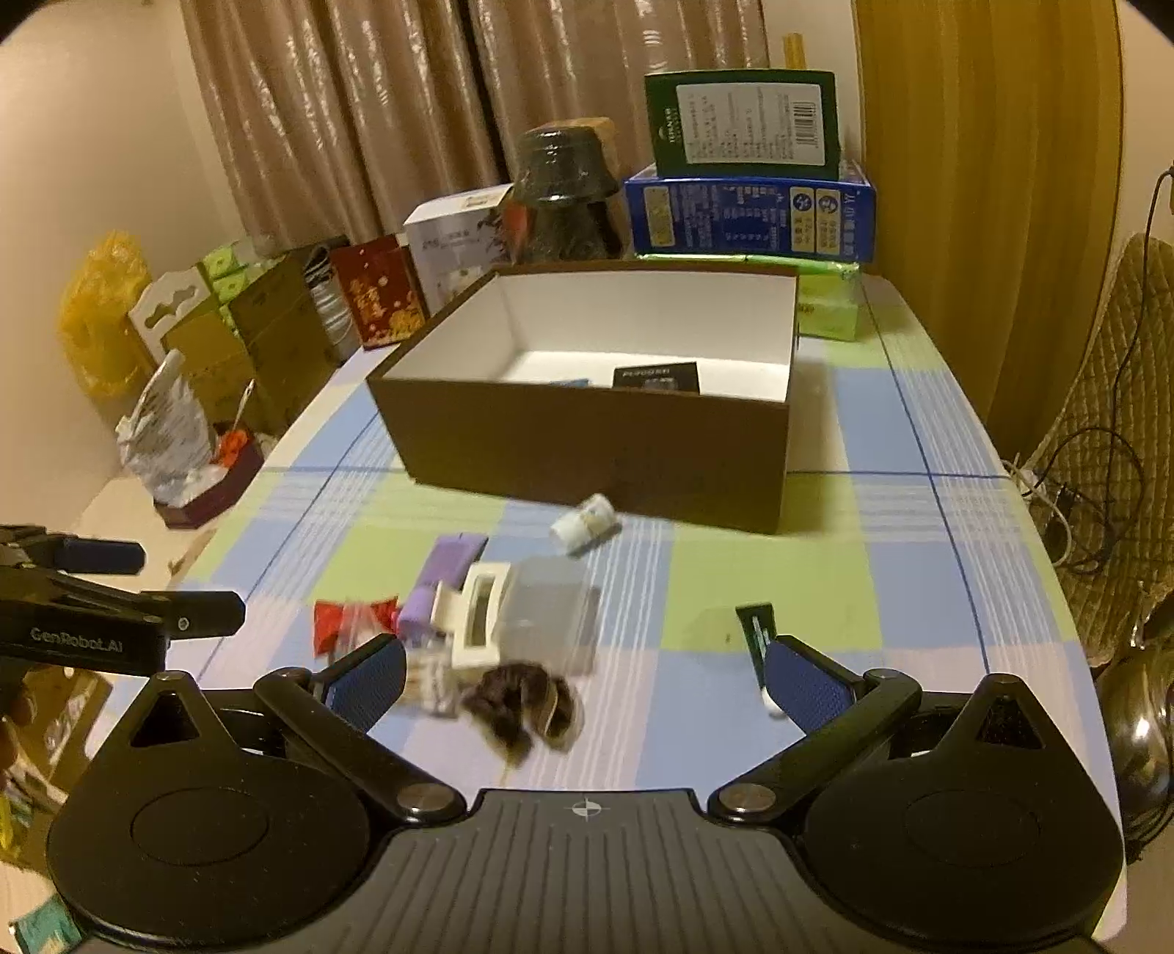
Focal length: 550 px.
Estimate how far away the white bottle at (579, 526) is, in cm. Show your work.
True span: about 4.8 cm
Opposite edges: (559, 541), (612, 505)
Span in pixels = sqrt((612 - 559)^2 + (541 - 505)^2) = 64 px
Depth = focal length * true span / span in pixels = 550 * 4.8 / 64 = 41.2 cm
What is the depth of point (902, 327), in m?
0.576
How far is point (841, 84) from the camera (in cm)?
57.0
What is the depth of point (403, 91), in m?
1.190
